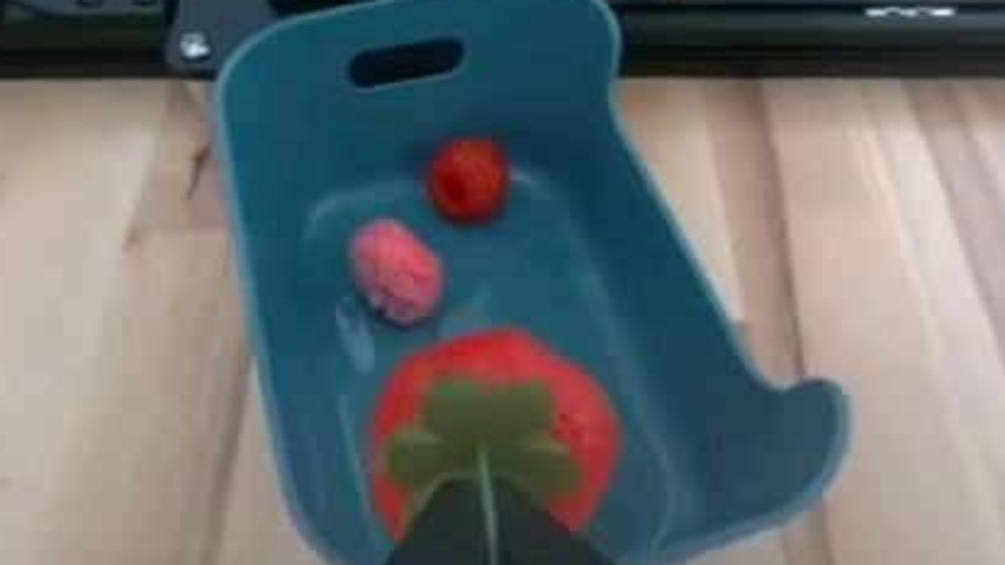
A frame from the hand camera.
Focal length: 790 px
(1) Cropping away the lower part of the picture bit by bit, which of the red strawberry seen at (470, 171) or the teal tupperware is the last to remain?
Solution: the red strawberry
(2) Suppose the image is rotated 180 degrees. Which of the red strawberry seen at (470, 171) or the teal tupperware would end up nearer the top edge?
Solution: the teal tupperware
